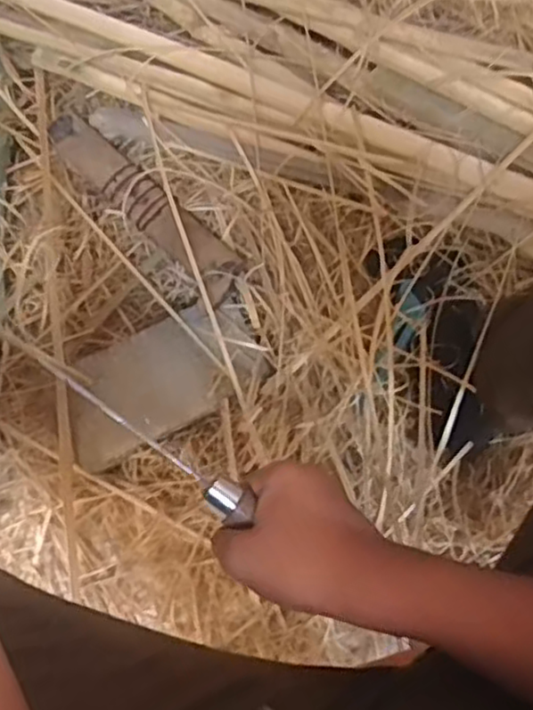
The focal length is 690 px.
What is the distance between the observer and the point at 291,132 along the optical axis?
2.295 feet

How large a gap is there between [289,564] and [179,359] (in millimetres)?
348

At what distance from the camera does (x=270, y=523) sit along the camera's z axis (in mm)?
412

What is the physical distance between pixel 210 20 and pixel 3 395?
462mm

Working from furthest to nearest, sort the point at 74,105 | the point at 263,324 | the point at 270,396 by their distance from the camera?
the point at 74,105, the point at 263,324, the point at 270,396

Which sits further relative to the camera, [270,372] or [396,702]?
[270,372]

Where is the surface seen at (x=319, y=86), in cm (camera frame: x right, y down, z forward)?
(5.6, -28.3, 71.1)

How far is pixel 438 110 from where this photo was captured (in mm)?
681

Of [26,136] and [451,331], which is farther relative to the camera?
[26,136]

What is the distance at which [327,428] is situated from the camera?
2.201ft

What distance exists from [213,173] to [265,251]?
0.105m

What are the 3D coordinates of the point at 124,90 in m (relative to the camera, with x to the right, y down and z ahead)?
(-0.159, -0.297, 0.761)

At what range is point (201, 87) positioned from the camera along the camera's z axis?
2.421 ft

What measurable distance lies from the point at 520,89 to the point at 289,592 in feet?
1.754

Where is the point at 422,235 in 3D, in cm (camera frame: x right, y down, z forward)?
(15.6, -11.9, 67.7)

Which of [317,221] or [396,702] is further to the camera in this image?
[317,221]

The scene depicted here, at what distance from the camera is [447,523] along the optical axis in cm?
64.2

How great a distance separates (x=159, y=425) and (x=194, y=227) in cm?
20.8

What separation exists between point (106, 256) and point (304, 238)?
0.725ft

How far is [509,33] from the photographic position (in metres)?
0.694

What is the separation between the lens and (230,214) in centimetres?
74.9

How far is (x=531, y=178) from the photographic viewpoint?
25.74 inches

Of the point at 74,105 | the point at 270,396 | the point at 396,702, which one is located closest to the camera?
the point at 396,702
